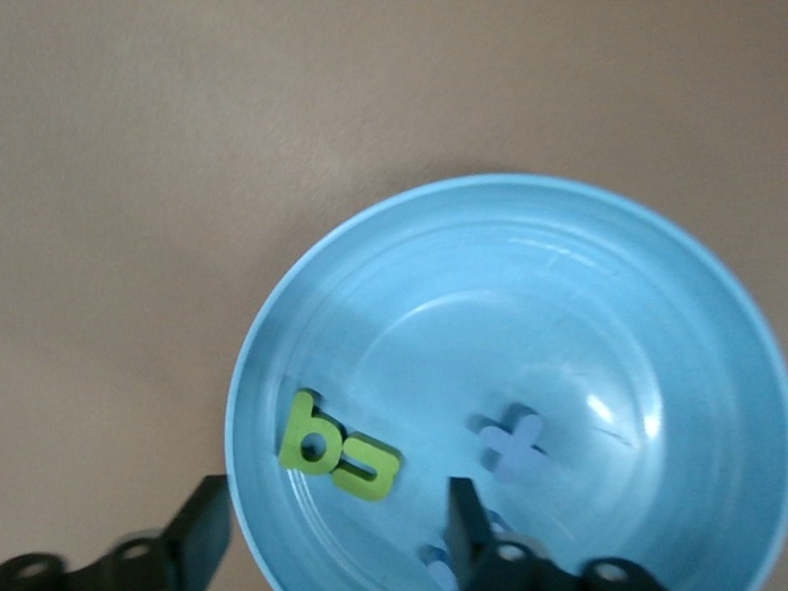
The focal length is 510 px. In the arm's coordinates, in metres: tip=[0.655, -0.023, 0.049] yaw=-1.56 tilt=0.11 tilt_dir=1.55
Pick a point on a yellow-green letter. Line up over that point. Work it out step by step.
Yellow-green letter: pixel (336, 448)
Going straight down, the gripper lands at: (354, 471)
Gap right in the image ≈ -0.007 m
Gap up in the image ≈ 0.009 m
Image right, in the arm's axes = (cos(yaw), sin(yaw)) = (cos(-1.56), sin(-1.56)) = (0.011, -1.000)
Image up, in the arm's axes = (-sin(yaw), cos(yaw)) = (1.000, 0.011)
Move = gap right × image right + gap up × image up = -0.007 × (0.011, -1.000) + 0.009 × (1.000, 0.011) = (0.009, 0.007) m
Target = tip + move = (0.655, -0.023) + (0.009, 0.007) = (0.664, -0.016) m
Length of the move = √(0.009² + 0.007²) = 0.011 m
Lined up before the move (within 0.02 m)? 0.011 < 0.02, so yes
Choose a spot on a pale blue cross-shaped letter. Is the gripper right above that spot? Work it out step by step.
Pale blue cross-shaped letter: pixel (513, 443)
Going straight down, the gripper lands at: (354, 471)
Gap right in the image ≈ 0.062 m
Gap up in the image ≈ 0.011 m
Image right, in the arm's axes = (cos(yaw), sin(yaw)) = (cos(-1.56), sin(-1.56)) = (0.011, -1.000)
Image up, in the arm's axes = (-sin(yaw), cos(yaw)) = (1.000, 0.011)
Move = gap right × image right + gap up × image up = 0.062 × (0.011, -1.000) + 0.011 × (1.000, 0.011) = (0.012, -0.062) m
Target = tip + move = (0.655, -0.023) + (0.012, -0.062) = (0.667, -0.085) m
Length of the move = √(0.012² + (-0.062)²) = 0.063 m
Lined up (within 0.02 m)? 0.063 ≥ 0.02, so no
